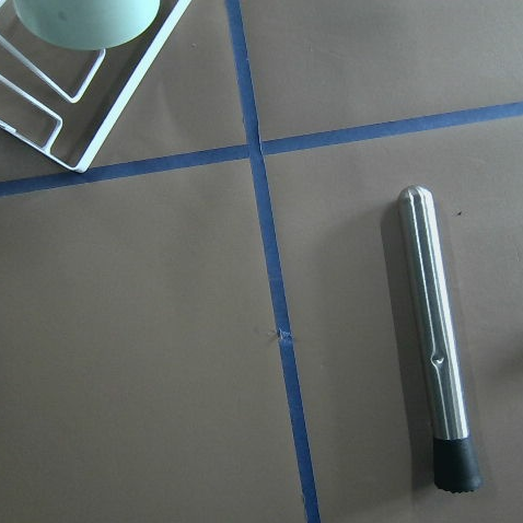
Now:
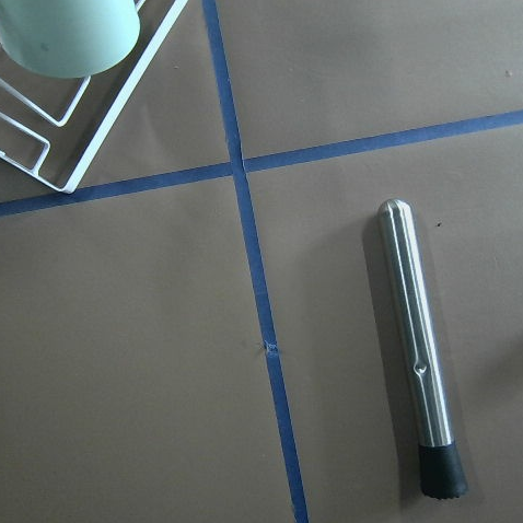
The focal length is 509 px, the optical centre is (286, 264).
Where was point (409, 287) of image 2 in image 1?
[428, 276]
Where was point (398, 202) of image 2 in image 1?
[420, 189]
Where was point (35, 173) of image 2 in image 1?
[47, 150]
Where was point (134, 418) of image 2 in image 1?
[143, 404]
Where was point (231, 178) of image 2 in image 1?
[247, 161]
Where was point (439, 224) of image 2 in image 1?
[460, 213]
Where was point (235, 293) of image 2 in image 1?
[250, 279]
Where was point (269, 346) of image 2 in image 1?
[283, 334]
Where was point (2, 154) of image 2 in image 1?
[13, 130]
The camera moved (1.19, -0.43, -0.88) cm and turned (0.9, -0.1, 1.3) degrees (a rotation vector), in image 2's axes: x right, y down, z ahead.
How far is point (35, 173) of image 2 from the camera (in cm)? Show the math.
Match in image 1: (47, 150)
Lens distortion: small
Without the rotation = (47, 150) rotated by (-0.9, 0.1, -1.3) degrees = (46, 164)
Parallax in x = 46 - 35 = 11 px
Pixels from centre = 46 - 286 = -240 px
Depth = (focal length · move right - pixels from centre · move ahead) / parallax = (509 · 1.19 - (-240) · (-0.88)) / 11 = (605.71 - 211.2) / 11 = 394.51 / 11 = 35.9 cm
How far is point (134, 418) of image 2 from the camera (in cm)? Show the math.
Match in image 1: (143, 404)
Lens distortion: small
Without the rotation = (143, 404) rotated by (-0.9, 0.1, -1.3) degrees = (147, 416)
Parallax in x = 147 - 134 = 13 px
Pixels from centre = 147 - 286 = -139 px
Depth = (focal length · move right - pixels from centre · move ahead) / parallax = (509 · 1.19 - (-139) · (-0.88)) / 13 = (605.71 - 122.32) / 13 = 483.39 / 13 = 37.2 cm
